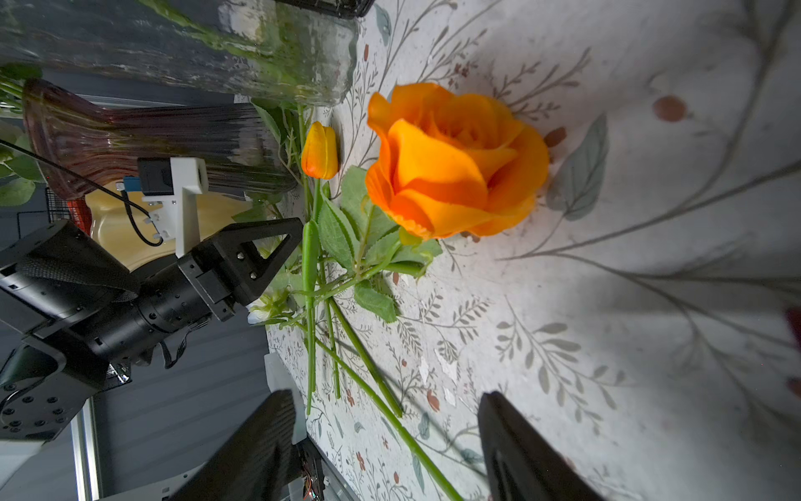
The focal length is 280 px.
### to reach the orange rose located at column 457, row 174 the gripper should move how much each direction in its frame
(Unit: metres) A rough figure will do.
right 0.02 metres / up 0.07 metres / forward 0.03 metres

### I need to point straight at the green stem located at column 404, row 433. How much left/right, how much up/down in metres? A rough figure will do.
right 0.01 metres / down 0.12 metres

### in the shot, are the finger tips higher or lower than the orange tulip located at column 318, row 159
lower

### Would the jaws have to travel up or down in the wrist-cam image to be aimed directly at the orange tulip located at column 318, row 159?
up

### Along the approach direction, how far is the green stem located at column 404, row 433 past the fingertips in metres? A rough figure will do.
approximately 0.07 metres

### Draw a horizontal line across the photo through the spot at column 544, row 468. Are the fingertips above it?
yes

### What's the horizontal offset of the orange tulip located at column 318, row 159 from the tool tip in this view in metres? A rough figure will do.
left 0.06 metres

